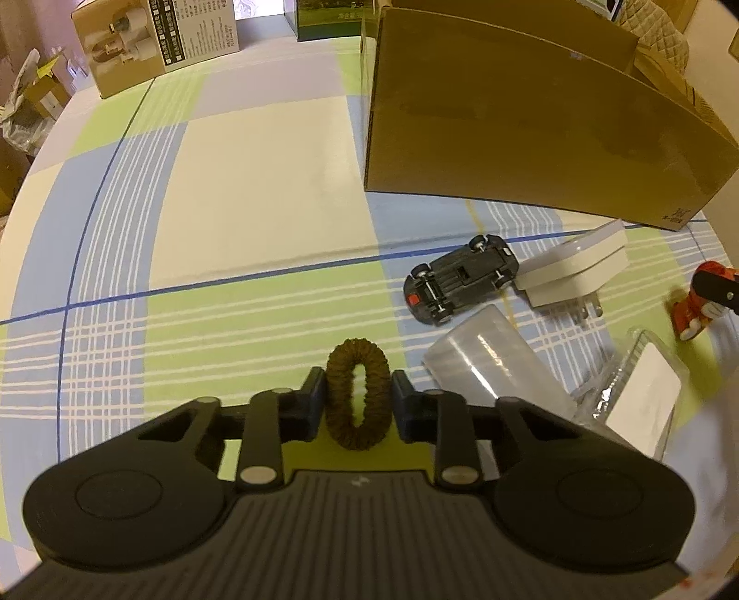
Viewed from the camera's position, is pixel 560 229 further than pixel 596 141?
Yes

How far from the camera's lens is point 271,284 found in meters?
0.19

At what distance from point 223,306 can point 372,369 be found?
0.09 meters

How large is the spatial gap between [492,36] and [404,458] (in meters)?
0.20

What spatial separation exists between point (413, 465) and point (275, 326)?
0.337 ft

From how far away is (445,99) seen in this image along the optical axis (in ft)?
0.50

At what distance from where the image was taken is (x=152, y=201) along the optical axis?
21.4cm

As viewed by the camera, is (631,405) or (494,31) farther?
(631,405)

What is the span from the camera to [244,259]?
7.81 inches

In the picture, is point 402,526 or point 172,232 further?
point 172,232

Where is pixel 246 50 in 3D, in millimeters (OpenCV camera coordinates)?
(-136, -290, 319)

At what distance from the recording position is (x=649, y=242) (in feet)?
0.76

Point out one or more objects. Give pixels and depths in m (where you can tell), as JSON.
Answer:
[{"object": "white plug adapter", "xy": [575, 270], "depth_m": 0.146}, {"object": "open cardboard box", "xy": [521, 124], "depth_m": 0.163}, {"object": "checked tabletop", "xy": [240, 222], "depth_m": 0.210}, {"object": "frosted plastic case", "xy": [497, 364], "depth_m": 0.151}, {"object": "black toy car", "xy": [459, 278], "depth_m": 0.182}, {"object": "brown hair tie", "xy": [357, 392]}]

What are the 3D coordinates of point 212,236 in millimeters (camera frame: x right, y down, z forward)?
(-94, -36, 204)

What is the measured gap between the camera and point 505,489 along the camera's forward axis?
5.3 cm

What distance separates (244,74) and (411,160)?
0.23 metres

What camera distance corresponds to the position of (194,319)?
0.18m

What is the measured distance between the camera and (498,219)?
8.79 inches
